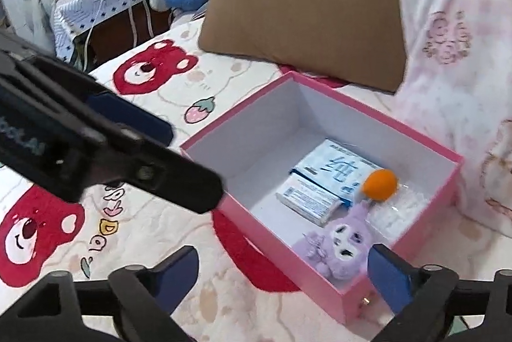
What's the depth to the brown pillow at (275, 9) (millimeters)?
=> Somewhere near 642 millimeters.
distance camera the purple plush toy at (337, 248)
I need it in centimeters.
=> Close to 38.0 centimeters.
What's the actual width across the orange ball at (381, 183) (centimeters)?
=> 4.5 centimeters
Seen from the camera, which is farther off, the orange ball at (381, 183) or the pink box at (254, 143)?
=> It's the pink box.
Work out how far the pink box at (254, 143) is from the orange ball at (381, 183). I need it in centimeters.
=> The distance is about 20.5 centimeters.
